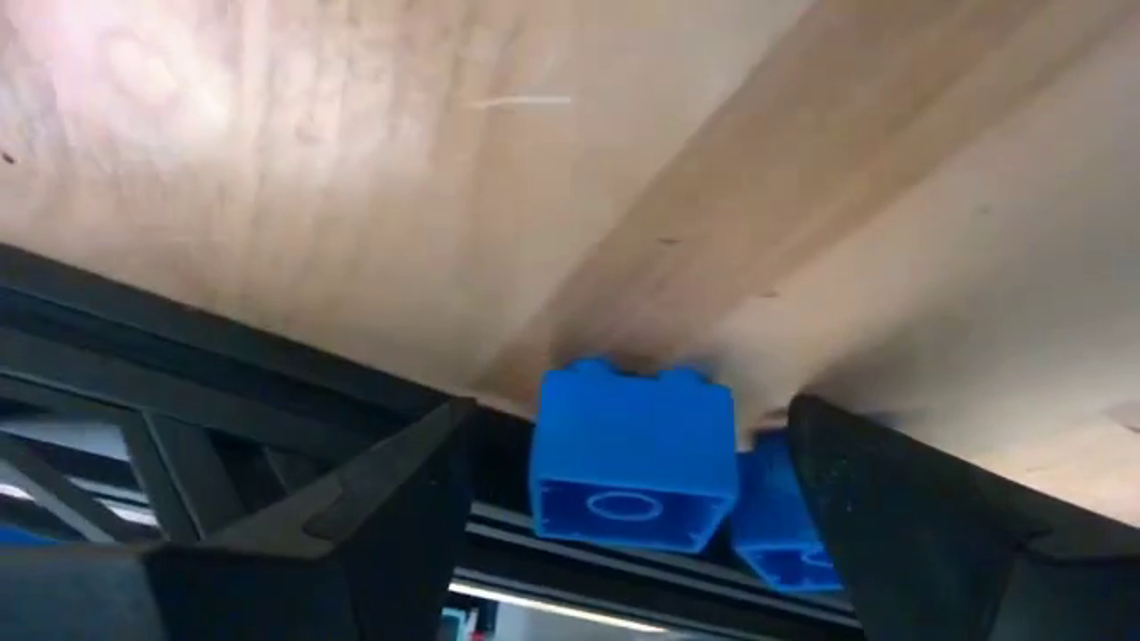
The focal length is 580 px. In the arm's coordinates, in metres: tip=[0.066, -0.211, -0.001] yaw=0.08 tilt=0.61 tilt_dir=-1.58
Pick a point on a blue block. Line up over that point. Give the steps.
Blue block: at (635, 486)
Where the gripper would land: (628, 426)
Error right in the image ≈ 0.001 m
Error up in the image ≈ 0.011 m, ignoring height (the point only appears below the landing spot because of the viewpoint)
Image right, in the arm's axes = (cos(yaw), sin(yaw)) = (cos(0.08), sin(0.08)) = (0.997, 0.080)
Image up, in the arm's axes = (-sin(yaw), cos(yaw)) = (-0.080, 0.997)
Move = error right × image right + error up × image up = 0.001 × (0.997, 0.080) + 0.011 × (-0.080, 0.997) = (0.000, 0.011) m
Goal = tip + move = (0.066, -0.211) + (0.000, 0.011) = (0.066, -0.200) m
Length of the move = √(0.000² + 0.011²) = 0.011 m
Lined up before moving (within 0.02 m)? 0.011 < 0.02, so yes
